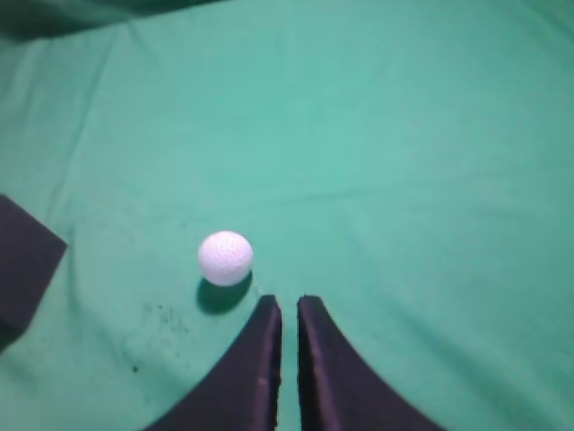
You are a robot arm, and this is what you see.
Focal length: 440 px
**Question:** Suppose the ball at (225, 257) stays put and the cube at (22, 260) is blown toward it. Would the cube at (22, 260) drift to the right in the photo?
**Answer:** Yes

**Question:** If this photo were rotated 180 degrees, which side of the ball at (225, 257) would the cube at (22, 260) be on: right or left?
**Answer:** Right

